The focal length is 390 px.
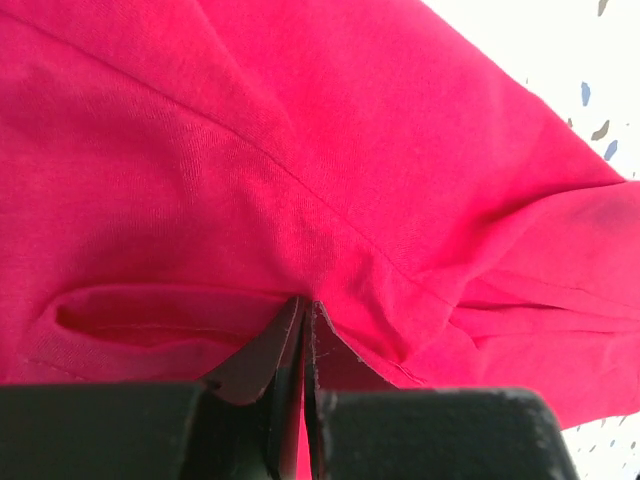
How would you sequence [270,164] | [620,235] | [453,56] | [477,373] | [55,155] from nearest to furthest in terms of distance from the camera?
[55,155] < [270,164] < [453,56] < [477,373] < [620,235]

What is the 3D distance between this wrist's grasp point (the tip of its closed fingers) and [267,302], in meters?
0.017

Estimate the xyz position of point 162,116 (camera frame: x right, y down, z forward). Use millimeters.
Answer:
(-42, -32, 99)

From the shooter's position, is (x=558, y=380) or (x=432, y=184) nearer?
(x=432, y=184)

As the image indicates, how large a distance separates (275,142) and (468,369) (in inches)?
6.48

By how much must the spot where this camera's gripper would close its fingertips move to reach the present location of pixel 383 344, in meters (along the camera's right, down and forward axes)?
(0.032, 0.018, 0.015)

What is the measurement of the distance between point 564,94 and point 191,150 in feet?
0.654

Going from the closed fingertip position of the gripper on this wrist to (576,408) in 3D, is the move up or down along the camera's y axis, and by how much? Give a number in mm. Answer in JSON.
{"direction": "down", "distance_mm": 118}

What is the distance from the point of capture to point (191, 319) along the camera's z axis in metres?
0.127

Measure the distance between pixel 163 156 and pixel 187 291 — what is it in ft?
0.141

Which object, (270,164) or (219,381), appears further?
(270,164)

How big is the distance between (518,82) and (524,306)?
0.132 meters

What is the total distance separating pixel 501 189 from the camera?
182 mm

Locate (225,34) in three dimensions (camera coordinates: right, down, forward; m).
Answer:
(-0.028, -0.057, 0.106)

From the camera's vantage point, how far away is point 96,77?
9.0 centimetres

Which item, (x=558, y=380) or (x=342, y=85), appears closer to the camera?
(x=342, y=85)

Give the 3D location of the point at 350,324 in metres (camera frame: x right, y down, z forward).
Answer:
(0.010, 0.032, 0.156)

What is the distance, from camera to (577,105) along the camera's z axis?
8.44 inches

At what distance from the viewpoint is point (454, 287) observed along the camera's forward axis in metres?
0.164

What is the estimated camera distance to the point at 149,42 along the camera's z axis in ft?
0.304

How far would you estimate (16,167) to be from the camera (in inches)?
3.62

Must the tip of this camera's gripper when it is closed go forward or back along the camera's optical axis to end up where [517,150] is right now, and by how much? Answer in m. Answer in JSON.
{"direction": "forward", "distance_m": 0.029}

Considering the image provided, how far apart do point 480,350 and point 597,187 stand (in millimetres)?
121

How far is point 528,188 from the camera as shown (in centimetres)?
19.8

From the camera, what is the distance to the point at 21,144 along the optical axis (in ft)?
0.300

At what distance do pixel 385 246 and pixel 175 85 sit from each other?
89mm

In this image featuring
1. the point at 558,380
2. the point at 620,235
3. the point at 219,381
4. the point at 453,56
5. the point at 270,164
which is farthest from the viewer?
the point at 558,380
